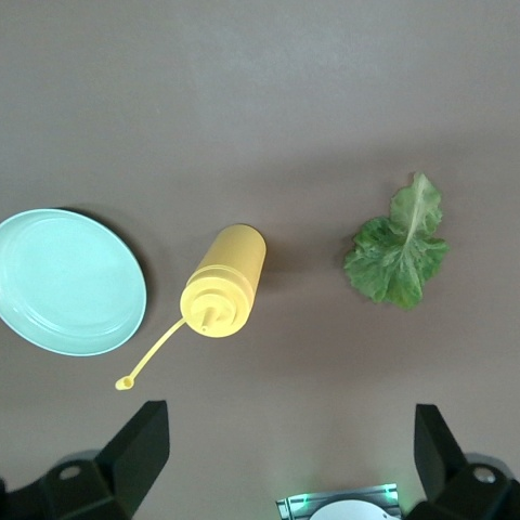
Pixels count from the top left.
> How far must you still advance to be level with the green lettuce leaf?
roughly 13.9 inches
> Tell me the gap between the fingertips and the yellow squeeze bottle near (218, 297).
roughly 8.4 inches
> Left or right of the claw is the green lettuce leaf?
right
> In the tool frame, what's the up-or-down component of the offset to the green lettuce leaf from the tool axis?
1.1 inches up
